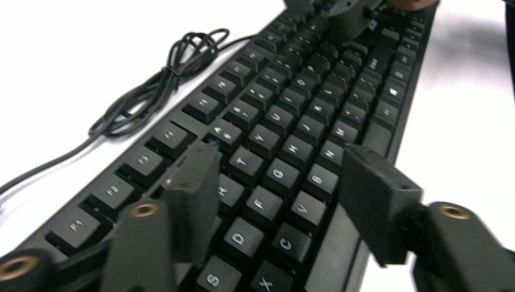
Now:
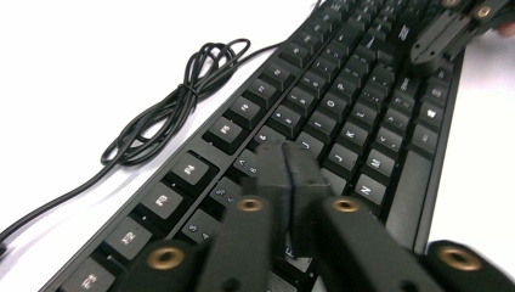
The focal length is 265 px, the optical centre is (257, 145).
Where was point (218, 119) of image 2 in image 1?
[197, 95]
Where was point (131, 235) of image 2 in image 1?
[115, 188]
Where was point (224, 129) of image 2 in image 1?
[202, 103]
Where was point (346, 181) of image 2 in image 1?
[313, 147]
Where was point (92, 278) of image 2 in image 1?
[79, 222]
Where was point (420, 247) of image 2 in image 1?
hidden
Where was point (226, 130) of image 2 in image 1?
[204, 104]
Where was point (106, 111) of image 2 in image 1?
[93, 91]
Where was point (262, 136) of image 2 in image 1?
[237, 109]
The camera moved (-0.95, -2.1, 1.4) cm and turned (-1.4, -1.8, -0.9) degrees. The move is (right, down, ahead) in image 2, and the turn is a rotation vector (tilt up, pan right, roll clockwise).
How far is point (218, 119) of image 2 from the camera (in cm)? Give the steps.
Same point in image 1: (197, 95)
Lens distortion: small
Corrected for the turn = (197, 95) rotated by (1.4, 1.8, 0.9) degrees = (206, 88)
Parallax in y = 88 - 119 = -31 px
Pixels from centre = 88 - 145 = -57 px
Depth = (focal length × move down - pixels from centre × move ahead) / parallax = (265 × (-2.1) - (-57) × 1.4) / (-31) = (-556.5 - (-79.8)) / (-31) = -476.7 / (-31) = 15.4 cm
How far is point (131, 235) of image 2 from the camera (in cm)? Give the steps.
Same point in image 1: (115, 188)
Lens distortion: small
Corrected for the turn = (115, 188) rotated by (1.4, 1.8, 0.9) degrees = (125, 179)
Parallax in y = 179 - 235 = -56 px
Pixels from centre = 179 - 145 = 34 px
Depth = (focal length × move down - pixels from centre × move ahead) / parallax = (265 × (-2.1) - 34 × 1.4) / (-56) = (-556.5 - 47.6) / (-56) = -604.1 / (-56) = 10.8 cm
